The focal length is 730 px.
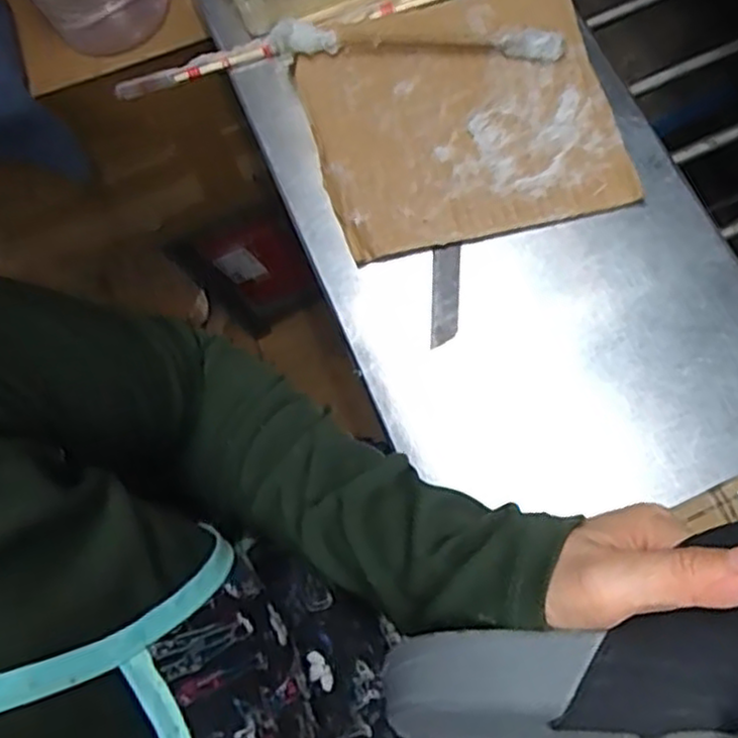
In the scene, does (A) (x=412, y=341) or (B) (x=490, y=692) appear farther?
(A) (x=412, y=341)

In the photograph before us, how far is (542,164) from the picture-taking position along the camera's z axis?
1.450ft

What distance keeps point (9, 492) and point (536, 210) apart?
0.326m

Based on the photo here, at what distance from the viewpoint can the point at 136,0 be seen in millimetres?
612

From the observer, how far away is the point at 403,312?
441 millimetres

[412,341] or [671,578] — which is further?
[412,341]

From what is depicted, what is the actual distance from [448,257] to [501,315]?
4.8 centimetres

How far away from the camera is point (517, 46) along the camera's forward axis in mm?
450

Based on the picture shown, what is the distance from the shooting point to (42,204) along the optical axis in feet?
2.483

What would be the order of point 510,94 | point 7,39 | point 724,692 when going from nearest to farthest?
point 724,692 < point 510,94 < point 7,39

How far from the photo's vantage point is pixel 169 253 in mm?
1012

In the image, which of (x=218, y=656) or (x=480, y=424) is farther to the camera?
(x=480, y=424)

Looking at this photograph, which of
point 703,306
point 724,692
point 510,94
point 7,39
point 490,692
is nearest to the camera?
point 724,692

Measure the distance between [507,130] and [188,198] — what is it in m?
0.470

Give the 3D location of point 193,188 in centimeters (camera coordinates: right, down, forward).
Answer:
(-18.6, -19.8, 81.0)

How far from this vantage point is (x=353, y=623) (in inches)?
15.48

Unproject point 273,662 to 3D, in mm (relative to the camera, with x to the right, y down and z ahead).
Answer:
(-31, 100, 273)

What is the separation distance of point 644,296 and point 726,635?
0.782 ft

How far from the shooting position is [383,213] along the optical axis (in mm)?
448

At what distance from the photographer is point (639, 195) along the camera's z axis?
0.430 metres

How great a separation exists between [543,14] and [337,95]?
149mm

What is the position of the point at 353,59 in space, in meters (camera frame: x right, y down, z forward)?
(-0.009, -0.208, 0.477)
